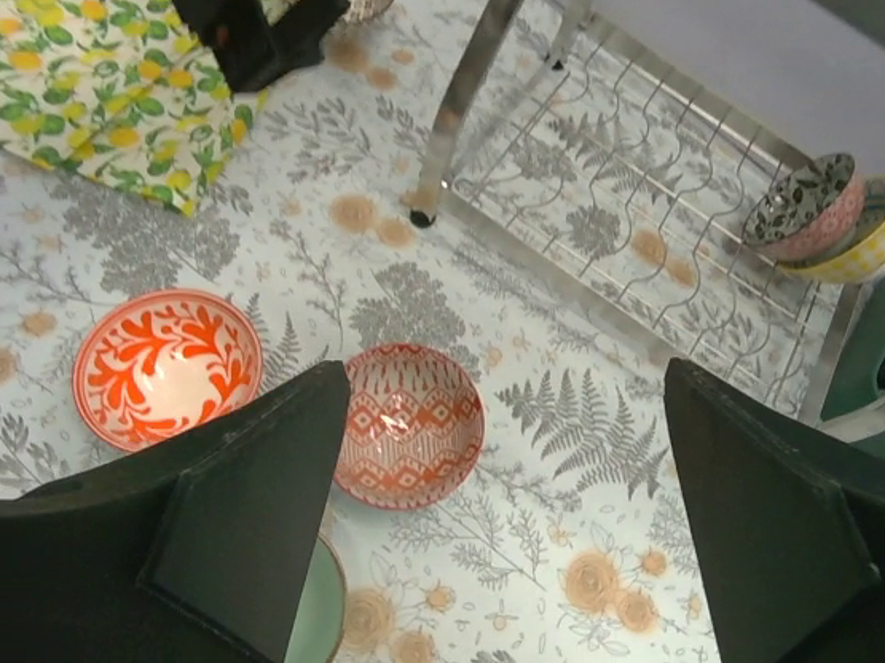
Camera distance of the red diamond-patterned ceramic bowl @ (416, 415)? Reply in plain English.
Answer:
49.0 cm.
what depth is the plain pale green bowl @ (316, 635) at
Reply in plain English.
Answer:
Estimated at 37.8 cm.
Tell me if the red diamond-patterned ceramic bowl @ (416, 415) is further right than the fingers.
Answer:
Nope
